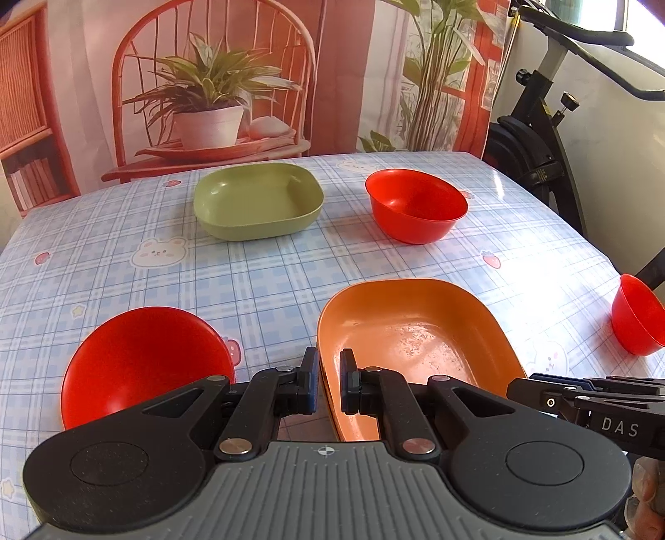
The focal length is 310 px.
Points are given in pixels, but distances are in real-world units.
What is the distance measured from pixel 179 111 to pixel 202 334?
529mm

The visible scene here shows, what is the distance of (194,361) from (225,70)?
54.9 cm

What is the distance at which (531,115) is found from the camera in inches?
26.22

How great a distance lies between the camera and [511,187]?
50.2 centimetres

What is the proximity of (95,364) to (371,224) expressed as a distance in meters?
0.32

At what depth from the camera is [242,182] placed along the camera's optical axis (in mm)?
391

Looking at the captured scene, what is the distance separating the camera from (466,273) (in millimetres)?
313

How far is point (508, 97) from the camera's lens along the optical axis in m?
0.91

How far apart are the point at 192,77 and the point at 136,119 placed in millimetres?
140

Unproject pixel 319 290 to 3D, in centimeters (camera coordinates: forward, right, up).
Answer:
(28.2, -0.6, -0.9)

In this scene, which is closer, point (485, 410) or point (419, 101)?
point (485, 410)

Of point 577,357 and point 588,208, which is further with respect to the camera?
point 588,208

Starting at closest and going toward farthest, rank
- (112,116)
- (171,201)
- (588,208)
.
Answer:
(171,201)
(112,116)
(588,208)

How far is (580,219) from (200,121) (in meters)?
0.94

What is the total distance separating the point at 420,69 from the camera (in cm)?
58.1

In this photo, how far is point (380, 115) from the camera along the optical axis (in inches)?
25.68

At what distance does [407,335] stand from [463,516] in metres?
0.20

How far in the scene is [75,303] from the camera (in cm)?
24.1

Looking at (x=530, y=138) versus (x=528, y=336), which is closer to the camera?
(x=528, y=336)

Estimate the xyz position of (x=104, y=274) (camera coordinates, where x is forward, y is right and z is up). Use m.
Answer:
(0.273, -0.240, 0.007)

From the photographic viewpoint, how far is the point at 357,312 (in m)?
0.23

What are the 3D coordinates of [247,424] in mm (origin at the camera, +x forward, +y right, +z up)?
(67, -19, -34)

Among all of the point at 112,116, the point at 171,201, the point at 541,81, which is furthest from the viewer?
the point at 541,81
